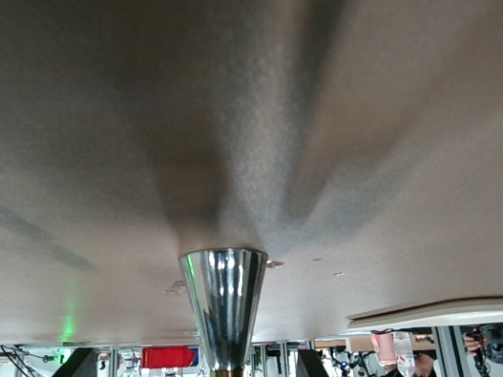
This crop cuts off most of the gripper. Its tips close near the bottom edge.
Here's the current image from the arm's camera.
Say whether the arm needs to shift left or right to align with the jigger at (223, 306).
Right
